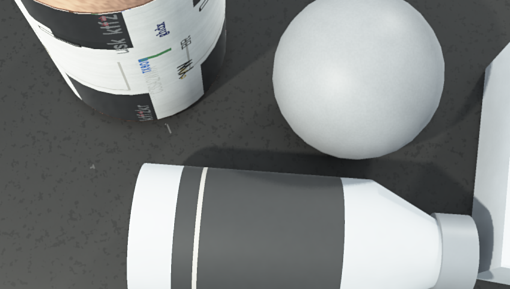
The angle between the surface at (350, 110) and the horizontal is 50°.
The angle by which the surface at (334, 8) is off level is 37°.
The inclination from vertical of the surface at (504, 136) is 0°.
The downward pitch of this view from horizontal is 74°.
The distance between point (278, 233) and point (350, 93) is 5 cm.
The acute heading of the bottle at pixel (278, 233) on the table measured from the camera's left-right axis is 4°.
